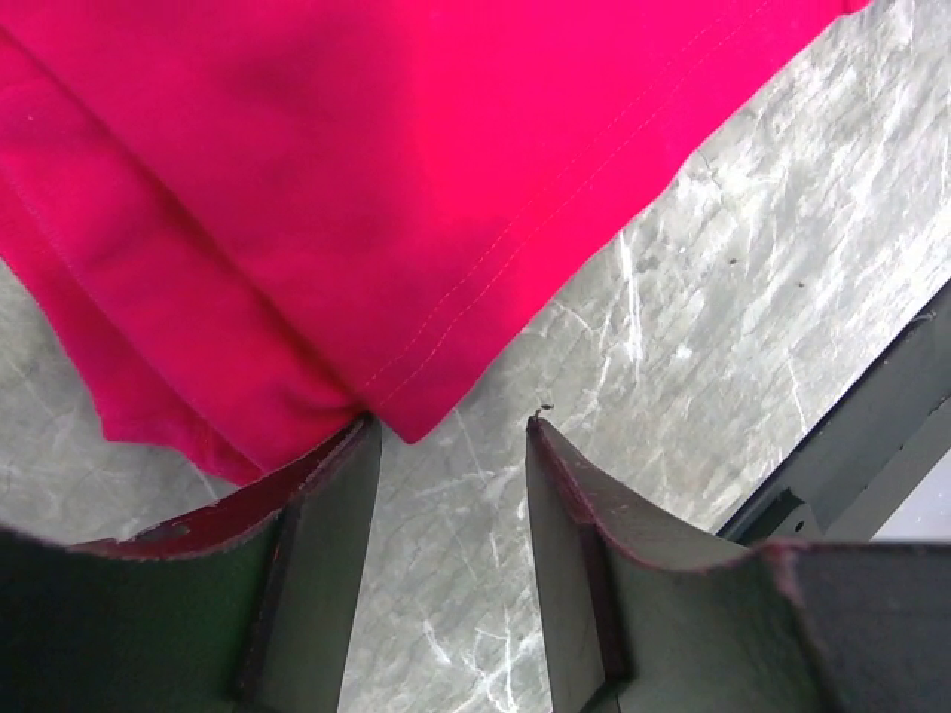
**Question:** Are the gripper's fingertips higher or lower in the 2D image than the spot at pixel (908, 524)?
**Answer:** Higher

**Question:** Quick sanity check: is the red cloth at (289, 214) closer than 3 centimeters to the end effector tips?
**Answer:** No

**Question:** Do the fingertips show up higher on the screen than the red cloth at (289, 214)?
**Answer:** No

